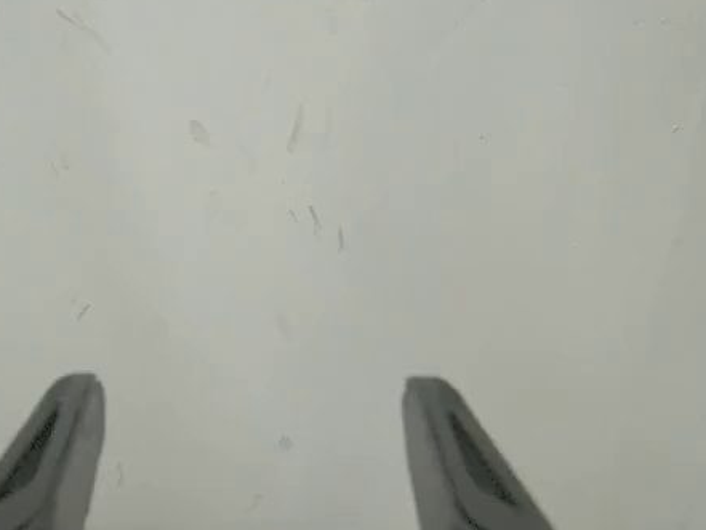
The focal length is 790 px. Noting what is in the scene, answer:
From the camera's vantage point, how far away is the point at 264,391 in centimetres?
54.6

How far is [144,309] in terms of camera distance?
540mm

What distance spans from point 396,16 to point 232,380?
26.1 centimetres

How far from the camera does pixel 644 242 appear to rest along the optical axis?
1.607ft

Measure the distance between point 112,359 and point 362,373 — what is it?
0.18 m

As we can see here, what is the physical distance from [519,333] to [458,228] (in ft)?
0.26

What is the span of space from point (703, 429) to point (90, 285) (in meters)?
0.41

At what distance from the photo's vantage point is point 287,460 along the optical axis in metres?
0.56

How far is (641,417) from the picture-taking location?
1.707 feet

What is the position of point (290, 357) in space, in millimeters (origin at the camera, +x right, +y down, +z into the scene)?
(-45, 64, 537)

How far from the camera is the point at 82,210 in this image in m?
0.53

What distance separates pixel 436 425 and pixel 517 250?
41.0 centimetres

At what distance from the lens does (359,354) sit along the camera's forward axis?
53.1 cm

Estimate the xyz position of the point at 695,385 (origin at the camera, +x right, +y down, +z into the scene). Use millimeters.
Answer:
(207, 74, 510)

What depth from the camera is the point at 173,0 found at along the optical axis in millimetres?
483

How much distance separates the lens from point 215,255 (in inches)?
20.63

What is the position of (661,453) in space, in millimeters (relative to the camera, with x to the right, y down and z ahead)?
(194, 121, 526)

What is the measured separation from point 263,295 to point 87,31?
0.20 meters
